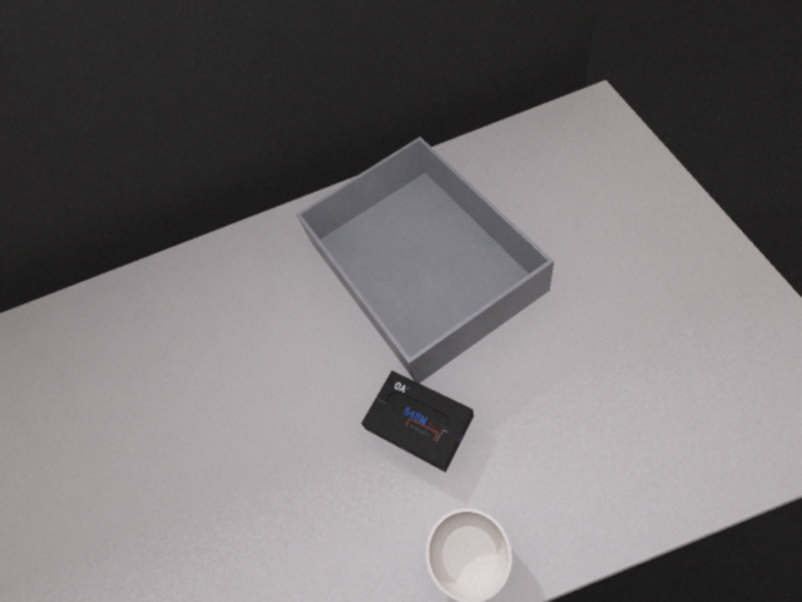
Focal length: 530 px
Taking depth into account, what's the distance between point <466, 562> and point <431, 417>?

16.2cm

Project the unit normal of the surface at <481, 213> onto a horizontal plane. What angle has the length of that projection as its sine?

90°

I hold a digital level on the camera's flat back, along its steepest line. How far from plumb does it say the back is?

59°

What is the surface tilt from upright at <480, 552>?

90°

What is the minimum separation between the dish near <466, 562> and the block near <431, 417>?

4.8cm

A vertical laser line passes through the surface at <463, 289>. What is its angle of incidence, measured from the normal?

0°

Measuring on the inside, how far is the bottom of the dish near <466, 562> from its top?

2.8cm

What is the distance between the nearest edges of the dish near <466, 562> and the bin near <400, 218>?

16.5cm

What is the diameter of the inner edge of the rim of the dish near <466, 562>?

8.3cm

